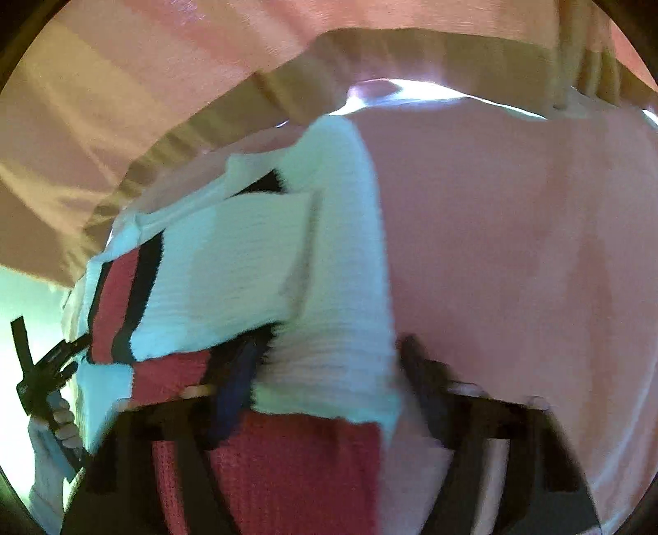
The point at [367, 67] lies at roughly 0.172 m from the camera.
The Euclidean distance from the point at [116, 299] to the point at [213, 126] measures 0.235 m.
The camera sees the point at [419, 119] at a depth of 0.191 m.
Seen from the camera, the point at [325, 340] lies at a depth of 0.128 m.
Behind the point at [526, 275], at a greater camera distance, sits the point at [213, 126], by 0.111 m.
